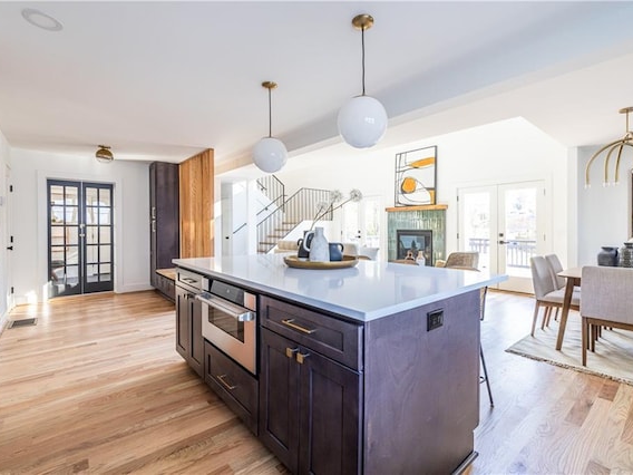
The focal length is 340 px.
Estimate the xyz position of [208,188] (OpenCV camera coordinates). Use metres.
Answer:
(-1.55, -0.70, 4.88)

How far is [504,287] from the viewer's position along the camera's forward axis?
587 cm

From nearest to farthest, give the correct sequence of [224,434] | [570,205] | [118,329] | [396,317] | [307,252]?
[396,317] → [224,434] → [307,252] → [118,329] → [570,205]

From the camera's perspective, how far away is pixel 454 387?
1.51 meters

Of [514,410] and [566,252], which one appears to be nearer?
[514,410]

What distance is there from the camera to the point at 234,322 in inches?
74.6

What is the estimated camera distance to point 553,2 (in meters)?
1.69

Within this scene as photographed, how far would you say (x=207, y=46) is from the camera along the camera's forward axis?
2.12 meters

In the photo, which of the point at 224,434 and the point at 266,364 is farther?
the point at 224,434

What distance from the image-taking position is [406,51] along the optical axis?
86.1 inches

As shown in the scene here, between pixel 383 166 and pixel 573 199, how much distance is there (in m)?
3.87

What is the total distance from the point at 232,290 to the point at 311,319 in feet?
2.35

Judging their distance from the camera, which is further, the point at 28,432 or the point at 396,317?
the point at 28,432

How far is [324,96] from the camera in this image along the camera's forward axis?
2947 mm

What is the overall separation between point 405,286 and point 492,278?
507 millimetres

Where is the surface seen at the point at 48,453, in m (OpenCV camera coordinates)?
(-1.40, 1.13, 1.78)

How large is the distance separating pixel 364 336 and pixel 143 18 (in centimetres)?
200

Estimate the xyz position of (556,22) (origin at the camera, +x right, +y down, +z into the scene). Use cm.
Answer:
(134, -120, 185)

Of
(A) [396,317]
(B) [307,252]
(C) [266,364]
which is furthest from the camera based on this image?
(B) [307,252]

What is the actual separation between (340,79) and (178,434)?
262 centimetres

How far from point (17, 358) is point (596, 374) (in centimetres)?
488

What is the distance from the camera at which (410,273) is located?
194cm

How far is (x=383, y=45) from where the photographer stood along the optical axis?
210cm
